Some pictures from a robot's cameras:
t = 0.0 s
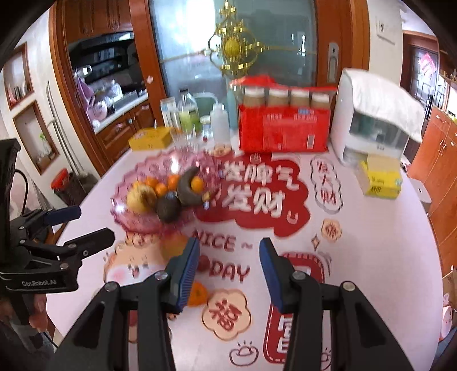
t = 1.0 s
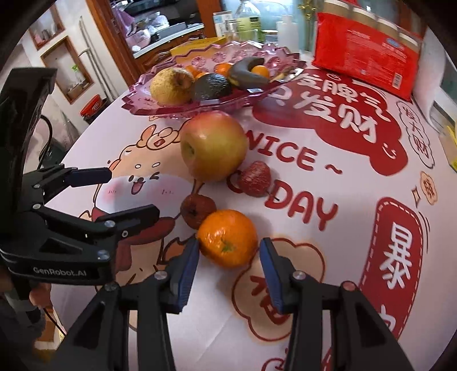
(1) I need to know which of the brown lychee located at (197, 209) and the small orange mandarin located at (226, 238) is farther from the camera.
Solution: brown lychee
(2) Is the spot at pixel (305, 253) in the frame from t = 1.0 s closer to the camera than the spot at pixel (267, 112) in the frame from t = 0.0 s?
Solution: yep
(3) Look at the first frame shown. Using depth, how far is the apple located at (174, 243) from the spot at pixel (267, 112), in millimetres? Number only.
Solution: 395
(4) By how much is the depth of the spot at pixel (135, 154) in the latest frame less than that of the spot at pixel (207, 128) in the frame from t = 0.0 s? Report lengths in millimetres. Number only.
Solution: 383
